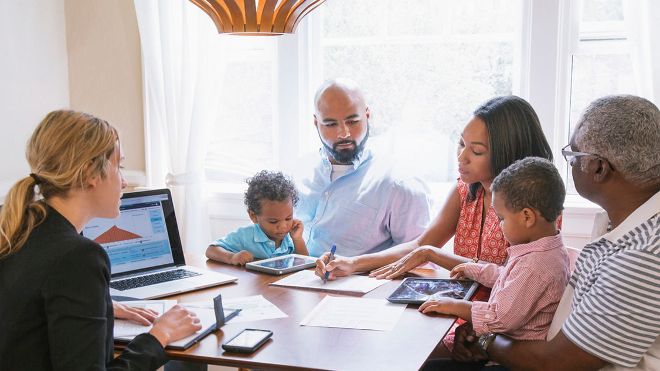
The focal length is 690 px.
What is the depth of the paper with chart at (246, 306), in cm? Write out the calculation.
Edge pixels: (182, 303), (287, 316)
Physical span ≈ 29.6 cm
Span in the image = √((287 − 182)² + (316 − 303)²) = 106 px
Distance from the camera = focal length × physical span ÷ span in the image = 690 × 29.6 ÷ 106 = 192.7 cm
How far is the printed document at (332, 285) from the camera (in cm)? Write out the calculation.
Edge pixels: (270, 284), (388, 280)
Physical span ≈ 37.5 cm
Span in the image = √((388 − 270)² + (284 − 280)²) = 118 px
Distance from the camera = focal length × physical span ÷ span in the image = 690 × 37.5 ÷ 118 = 219.3 cm
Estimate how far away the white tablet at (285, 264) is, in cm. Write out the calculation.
Edge pixels: (247, 269), (314, 258)
Physical span ≈ 23.5 cm
Span in the image = √((314 − 247)² + (269 − 258)²) = 68 px
Distance from the camera = focal length × physical span ÷ span in the image = 690 × 23.5 ÷ 68 = 238.5 cm
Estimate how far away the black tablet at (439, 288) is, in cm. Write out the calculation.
Edge pixels: (394, 290), (475, 293)
Physical span ≈ 23.9 cm
Span in the image = √((475 − 394)² + (293 − 290)²) = 81 px
Distance from the camera = focal length × physical span ÷ span in the image = 690 × 23.9 ÷ 81 = 203.6 cm
